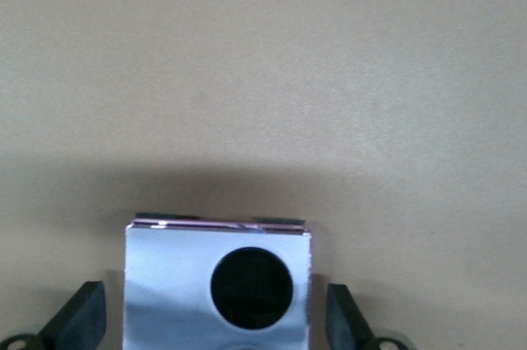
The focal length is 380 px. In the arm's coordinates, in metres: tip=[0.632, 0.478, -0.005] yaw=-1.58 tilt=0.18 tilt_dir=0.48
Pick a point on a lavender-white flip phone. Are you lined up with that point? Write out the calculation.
Lavender-white flip phone: pixel (214, 310)
Where the gripper would land: (219, 292)
Error right in the image ≈ 0.001 m
Error up in the image ≈ -0.001 m
Image right, in the arm's axes = (cos(yaw), sin(yaw)) = (cos(-1.58), sin(-1.58)) = (-0.009, -1.000)
Image up, in the arm's axes = (-sin(yaw), cos(yaw)) = (1.000, -0.009)
Move = error right × image right + error up × image up = 0.001 × (-0.009, -1.000) + (-0.001) × (1.000, -0.009) = (-0.001, -0.001) m
Target = tip + move = (0.632, 0.478) + (-0.001, -0.001) = (0.631, 0.477) m
Distance to move = √((-0.001)² + (-0.001)²) = 0.001 m
Lined up (within 0.02 m)? 0.001 < 0.02, so yes
